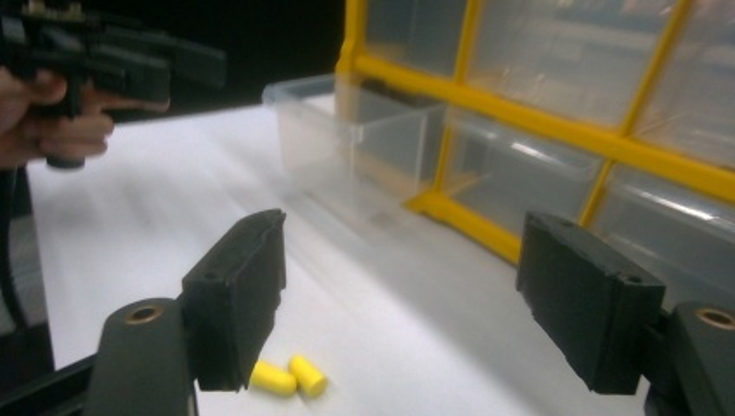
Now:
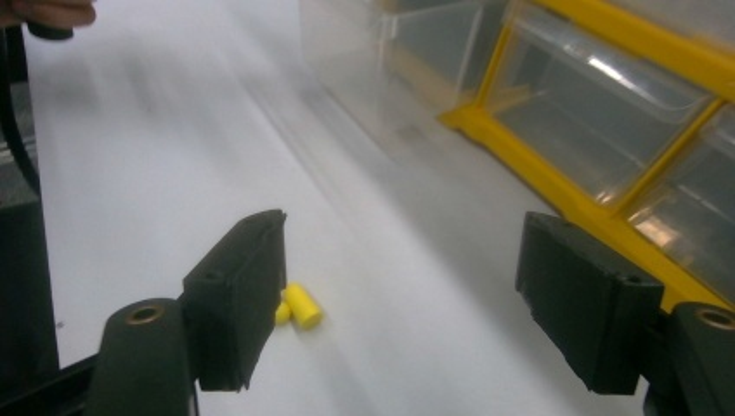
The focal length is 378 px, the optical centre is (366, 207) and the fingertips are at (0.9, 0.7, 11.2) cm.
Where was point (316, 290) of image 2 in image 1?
[318, 361]
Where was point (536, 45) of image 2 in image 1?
[473, 139]
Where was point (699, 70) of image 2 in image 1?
[589, 141]
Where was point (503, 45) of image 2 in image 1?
[448, 142]
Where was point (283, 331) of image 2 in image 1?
[291, 401]
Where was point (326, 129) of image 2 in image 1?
[309, 224]
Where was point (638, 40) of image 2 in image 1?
[543, 127]
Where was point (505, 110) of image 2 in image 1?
[459, 191]
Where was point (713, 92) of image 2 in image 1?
[604, 155]
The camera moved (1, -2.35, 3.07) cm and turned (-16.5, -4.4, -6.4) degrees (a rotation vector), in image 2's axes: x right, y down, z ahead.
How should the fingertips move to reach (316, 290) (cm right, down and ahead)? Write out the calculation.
Same point in image 1: (318, 361)
Lens distortion: small
Corrected for the turn = (318, 361) rotated by (16.5, 4.4, 6.4) degrees = (340, 240)
Parallax in y = 240 - 290 = -50 px
Pixels from centre = 240 - 207 = 33 px
Depth = (focal length × move down - pixels from centre × move ahead) / parallax = (378 × (-2.35) - 33 × 3.07) / (-50) = (-888.3 - 101.31) / (-50) = -989.61 / (-50) = 19.8 cm
Right of the camera = (x - centre x) × depth / focal length = (316 - 366) × 19.8 / 378 = -2.6 cm
Down from the camera = (y - centre y) × depth / focal length = (290 - 207) × 19.8 / 378 = 4.3 cm
Offset = (right, down, depth) - fingertips = (-2.6, 4.3, 19.8) - (0.9, 0.7, 11.2) = (-3.5, 3.6, 8.6) cm
Would closing now pinch that exact spot? no
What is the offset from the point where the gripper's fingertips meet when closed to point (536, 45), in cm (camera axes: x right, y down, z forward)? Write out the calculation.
Same point in image 1: (473, 139)
Lens distortion: small
Corrected for the turn = (473, 139) rotated by (16.5, 4.4, 6.4) degrees = (532, 30)
Parallax in y = 30 - 45 = -15 px
Pixels from centre = 30 - 207 = -177 px
Depth = (focal length × move down - pixels from centre × move ahead) / parallax = (378 × (-2.35) - (-177) × 3.07) / (-15) = (-888.3 - (-543.39)) / (-15) = -344.91 / (-15) = 23.0 cm
Right of the camera = (x - centre x) × depth / focal length = (536 - 366) × 23.0 / 378 = 10.3 cm
Down from the camera = (y - centre y) × depth / focal length = (45 - 207) × 23.0 / 378 = -9.9 cm
Offset = (right, down, depth) - fingertips = (10.3, -9.9, 23.0) - (0.9, 0.7, 11.2) = (9.4, -10.6, 11.8) cm
Would closing now pinch that exact spot? no
